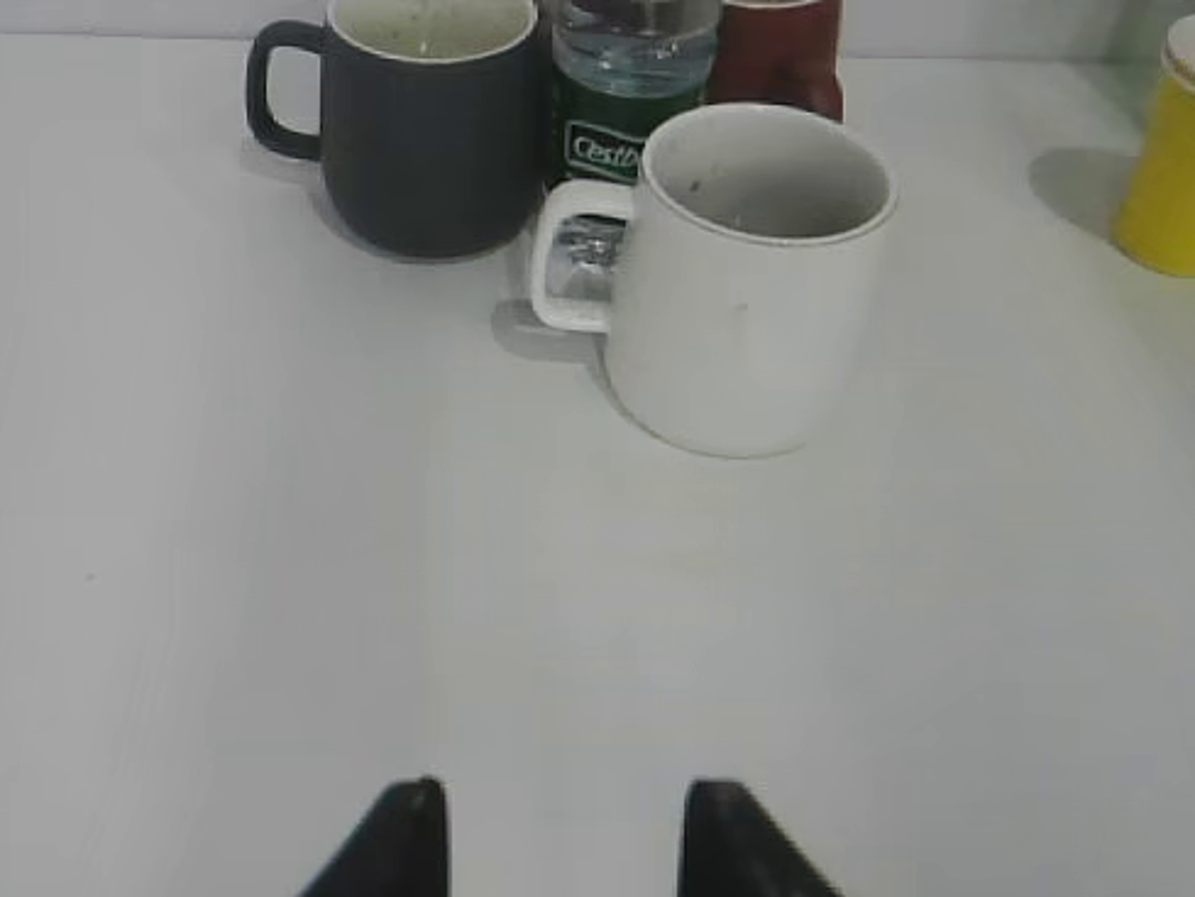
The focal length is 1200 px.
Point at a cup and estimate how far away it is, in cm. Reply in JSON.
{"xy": [758, 208], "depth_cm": 42.9}
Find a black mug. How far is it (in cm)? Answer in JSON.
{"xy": [426, 145], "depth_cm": 44.4}
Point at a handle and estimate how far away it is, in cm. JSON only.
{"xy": [306, 37], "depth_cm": 46.5}
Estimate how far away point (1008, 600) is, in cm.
38.0
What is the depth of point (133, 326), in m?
0.448
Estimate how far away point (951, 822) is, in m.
0.326
